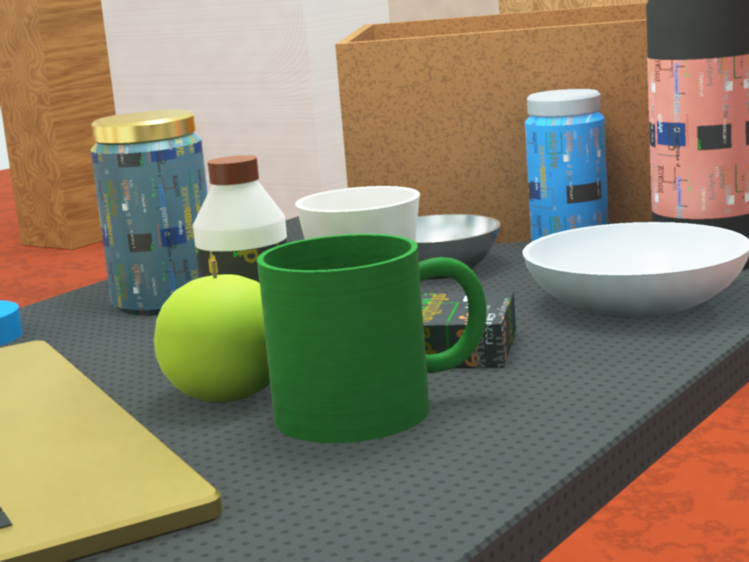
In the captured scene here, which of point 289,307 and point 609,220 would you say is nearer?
point 289,307

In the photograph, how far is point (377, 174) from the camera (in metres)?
1.054

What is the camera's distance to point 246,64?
244.5 centimetres

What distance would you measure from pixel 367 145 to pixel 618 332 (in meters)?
0.328

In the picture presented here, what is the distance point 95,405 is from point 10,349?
5.85 inches

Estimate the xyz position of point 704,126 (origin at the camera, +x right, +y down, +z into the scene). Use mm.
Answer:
(225, -106, 886)

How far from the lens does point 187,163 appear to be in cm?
91.0

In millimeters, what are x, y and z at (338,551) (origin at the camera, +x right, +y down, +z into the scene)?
(-15, 111, 535)

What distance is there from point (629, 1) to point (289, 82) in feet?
2.242

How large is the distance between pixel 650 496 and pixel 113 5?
4.693ft

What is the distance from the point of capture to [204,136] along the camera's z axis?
2.554 meters

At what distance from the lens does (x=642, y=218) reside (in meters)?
1.045

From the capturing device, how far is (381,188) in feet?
2.937

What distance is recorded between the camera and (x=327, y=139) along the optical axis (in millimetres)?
2418

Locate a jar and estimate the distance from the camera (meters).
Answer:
[566, 161], 0.975 meters

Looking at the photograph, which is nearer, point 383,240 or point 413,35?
point 383,240

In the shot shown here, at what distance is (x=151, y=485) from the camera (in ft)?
1.929

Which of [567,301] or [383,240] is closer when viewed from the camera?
[383,240]
